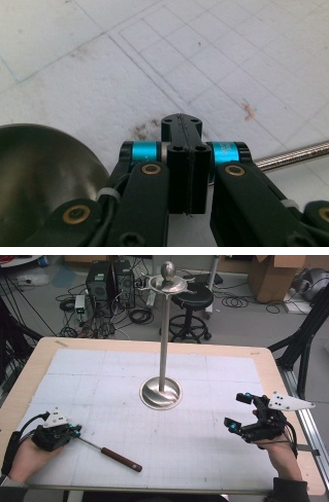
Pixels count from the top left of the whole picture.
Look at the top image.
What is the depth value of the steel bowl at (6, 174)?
approx. 8.6 centimetres
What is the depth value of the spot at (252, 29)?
approx. 14.6 centimetres
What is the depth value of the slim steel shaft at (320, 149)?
approx. 10.9 centimetres
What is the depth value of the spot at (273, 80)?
approx. 12.8 centimetres
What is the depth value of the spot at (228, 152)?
approx. 7.9 centimetres
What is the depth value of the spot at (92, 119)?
approx. 12.1 centimetres
